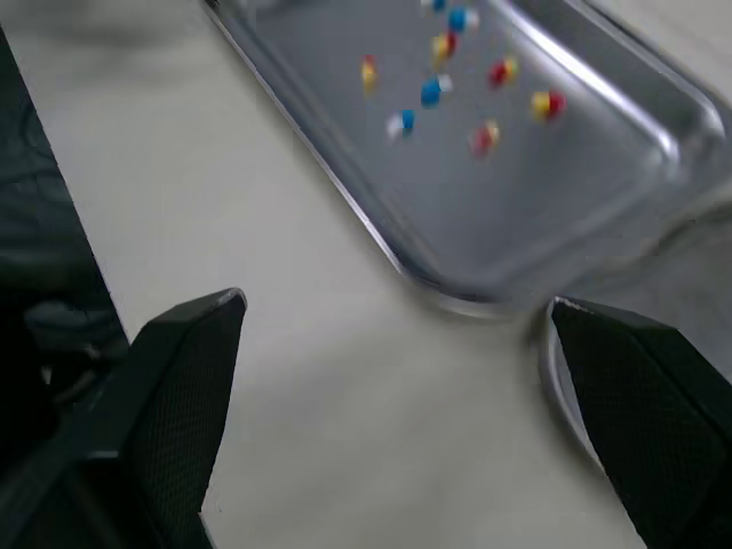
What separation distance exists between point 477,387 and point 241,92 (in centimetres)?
21.7

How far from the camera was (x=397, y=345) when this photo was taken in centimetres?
19.7

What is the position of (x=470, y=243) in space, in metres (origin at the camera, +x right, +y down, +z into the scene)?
(0.052, -0.017, 0.221)

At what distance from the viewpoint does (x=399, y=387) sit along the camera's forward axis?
189mm

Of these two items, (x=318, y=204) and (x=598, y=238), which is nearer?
(x=598, y=238)

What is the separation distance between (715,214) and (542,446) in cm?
14.5

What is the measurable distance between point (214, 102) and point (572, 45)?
0.229 m

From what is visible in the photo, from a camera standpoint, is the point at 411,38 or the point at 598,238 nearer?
the point at 598,238

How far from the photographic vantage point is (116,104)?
26.7 centimetres

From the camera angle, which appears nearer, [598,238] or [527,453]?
[527,453]

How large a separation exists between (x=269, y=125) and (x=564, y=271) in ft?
0.586

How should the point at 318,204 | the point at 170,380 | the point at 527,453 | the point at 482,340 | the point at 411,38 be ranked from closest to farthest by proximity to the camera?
the point at 170,380, the point at 527,453, the point at 482,340, the point at 318,204, the point at 411,38

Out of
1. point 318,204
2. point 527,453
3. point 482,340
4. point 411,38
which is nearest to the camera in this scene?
point 527,453

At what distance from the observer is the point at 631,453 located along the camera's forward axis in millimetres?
73

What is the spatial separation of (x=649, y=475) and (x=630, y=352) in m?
0.019

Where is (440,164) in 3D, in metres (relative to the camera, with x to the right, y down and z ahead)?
(0.041, -0.062, 0.245)

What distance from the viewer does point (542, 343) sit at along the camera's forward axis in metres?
0.191

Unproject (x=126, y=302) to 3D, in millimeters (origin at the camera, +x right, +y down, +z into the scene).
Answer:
(-113, 12, 210)

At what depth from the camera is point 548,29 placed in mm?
292

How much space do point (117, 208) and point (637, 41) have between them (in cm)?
31.0

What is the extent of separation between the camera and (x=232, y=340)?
94 mm

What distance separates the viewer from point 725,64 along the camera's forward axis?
0.933 ft

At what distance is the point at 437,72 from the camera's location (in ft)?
0.914
